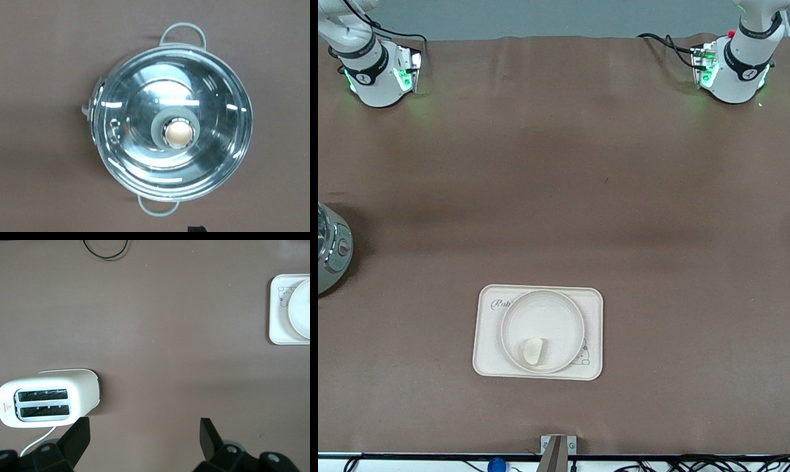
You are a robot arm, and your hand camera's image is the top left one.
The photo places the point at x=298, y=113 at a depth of 66.9 cm.
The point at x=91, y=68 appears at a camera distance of 61.4 cm.
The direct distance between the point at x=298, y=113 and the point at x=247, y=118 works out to 16.7 cm.
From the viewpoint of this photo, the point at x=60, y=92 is 61.5 cm away.
